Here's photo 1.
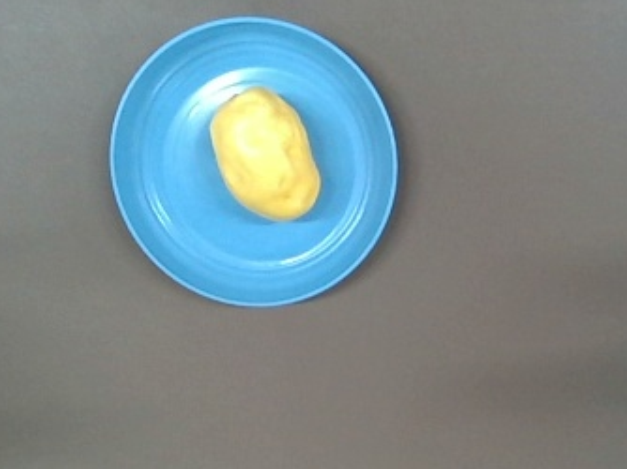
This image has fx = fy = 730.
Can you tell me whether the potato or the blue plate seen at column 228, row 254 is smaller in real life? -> the potato
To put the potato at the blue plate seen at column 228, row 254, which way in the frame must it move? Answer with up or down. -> down
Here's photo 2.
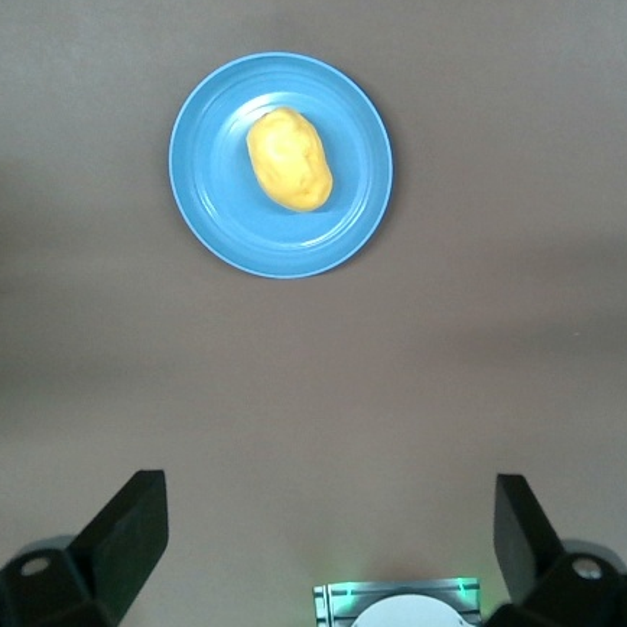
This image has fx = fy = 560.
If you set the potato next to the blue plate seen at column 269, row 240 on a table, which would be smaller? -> the potato
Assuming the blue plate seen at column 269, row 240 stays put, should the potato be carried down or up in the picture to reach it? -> down
